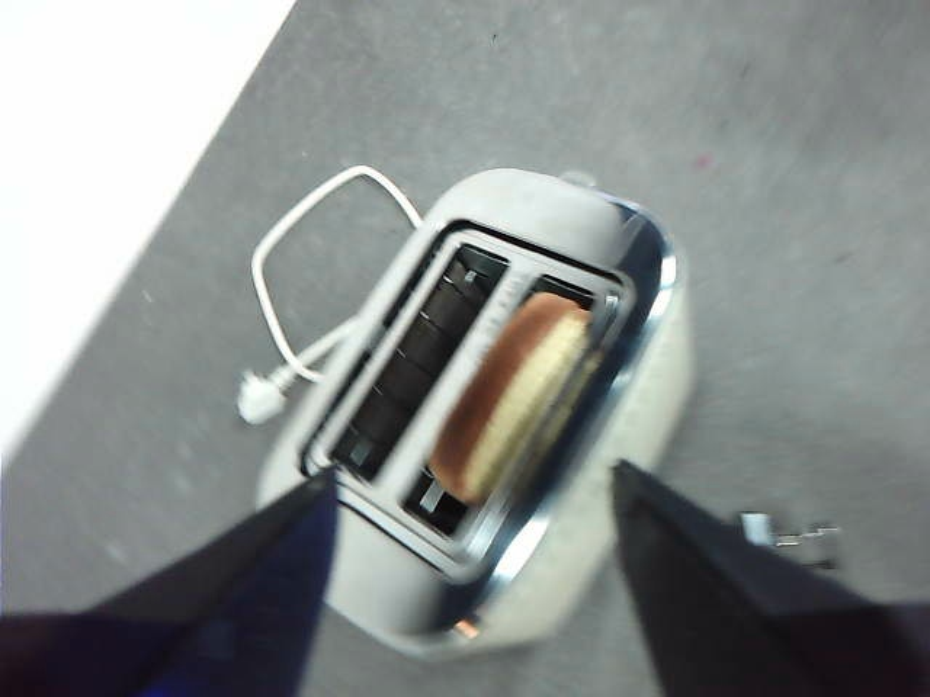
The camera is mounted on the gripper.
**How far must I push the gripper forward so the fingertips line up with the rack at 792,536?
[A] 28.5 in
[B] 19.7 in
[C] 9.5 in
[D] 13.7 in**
[C] 9.5 in

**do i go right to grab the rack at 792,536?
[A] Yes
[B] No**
[A] Yes

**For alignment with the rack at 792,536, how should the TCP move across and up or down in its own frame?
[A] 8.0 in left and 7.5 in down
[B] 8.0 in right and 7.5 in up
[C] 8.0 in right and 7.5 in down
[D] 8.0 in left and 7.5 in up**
[C] 8.0 in right and 7.5 in down

